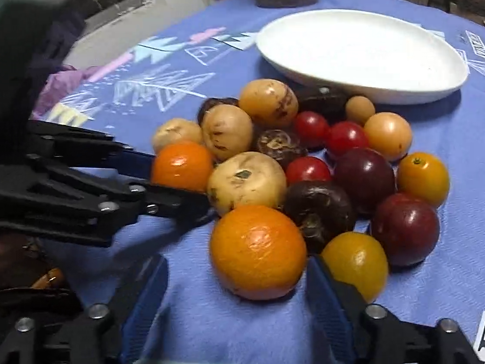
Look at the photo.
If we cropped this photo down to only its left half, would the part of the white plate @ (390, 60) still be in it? no
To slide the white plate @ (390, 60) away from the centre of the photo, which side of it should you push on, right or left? left
